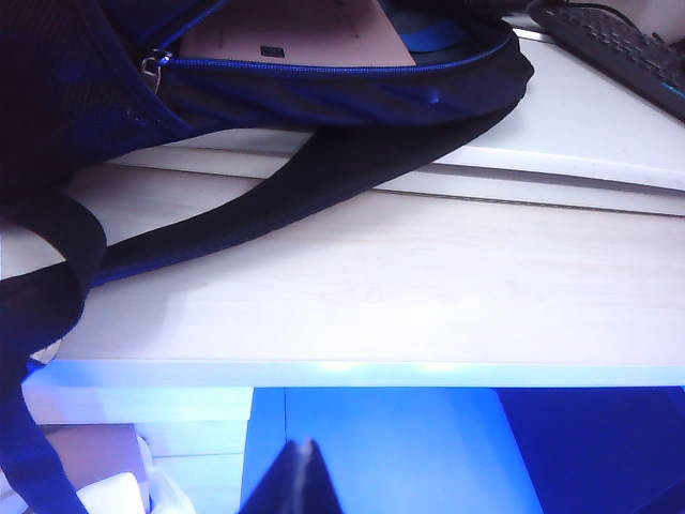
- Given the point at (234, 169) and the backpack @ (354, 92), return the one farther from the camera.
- The point at (234, 169).
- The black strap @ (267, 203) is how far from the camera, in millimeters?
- Approximately 307 millimeters.
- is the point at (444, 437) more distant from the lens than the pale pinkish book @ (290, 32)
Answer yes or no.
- Yes.
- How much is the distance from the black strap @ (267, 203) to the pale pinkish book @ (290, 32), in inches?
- Approximately 5.3 inches.
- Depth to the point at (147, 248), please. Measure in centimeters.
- Approximately 27.3 centimeters.
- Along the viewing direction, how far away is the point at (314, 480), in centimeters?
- Approximately 8.1 centimeters.
